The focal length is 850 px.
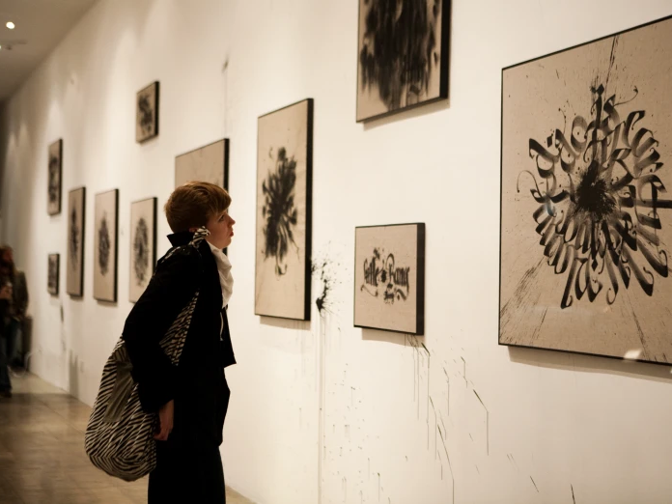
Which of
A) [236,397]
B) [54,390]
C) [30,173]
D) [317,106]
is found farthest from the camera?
[30,173]

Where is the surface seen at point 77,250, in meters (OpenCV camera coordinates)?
(-3.12, -0.02, 10.30)

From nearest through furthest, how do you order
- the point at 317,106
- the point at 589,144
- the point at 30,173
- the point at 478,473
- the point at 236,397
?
1. the point at 589,144
2. the point at 478,473
3. the point at 317,106
4. the point at 236,397
5. the point at 30,173

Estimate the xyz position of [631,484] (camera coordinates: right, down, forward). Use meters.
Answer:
(0.94, 0.74, 2.69)

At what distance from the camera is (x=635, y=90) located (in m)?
2.69

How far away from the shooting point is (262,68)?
5.52 meters

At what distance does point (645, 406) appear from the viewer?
105 inches

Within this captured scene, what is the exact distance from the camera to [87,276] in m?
9.86

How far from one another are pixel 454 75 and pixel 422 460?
1689mm

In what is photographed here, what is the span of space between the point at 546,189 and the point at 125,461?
69.1 inches

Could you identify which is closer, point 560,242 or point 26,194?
point 560,242

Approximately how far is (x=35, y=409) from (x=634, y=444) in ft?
26.3

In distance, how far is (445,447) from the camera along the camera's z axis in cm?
361

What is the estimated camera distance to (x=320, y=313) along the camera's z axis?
472 centimetres

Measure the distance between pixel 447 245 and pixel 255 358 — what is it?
231cm

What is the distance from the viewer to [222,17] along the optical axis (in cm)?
616

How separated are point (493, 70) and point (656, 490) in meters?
1.70

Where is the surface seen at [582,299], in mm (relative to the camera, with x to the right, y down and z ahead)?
(835, 162, 2865)

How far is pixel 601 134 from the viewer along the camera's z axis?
2818mm

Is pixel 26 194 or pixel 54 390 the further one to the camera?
pixel 26 194

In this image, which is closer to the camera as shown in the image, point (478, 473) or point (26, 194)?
point (478, 473)

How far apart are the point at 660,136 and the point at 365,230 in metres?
1.84

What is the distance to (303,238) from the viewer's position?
4842 millimetres
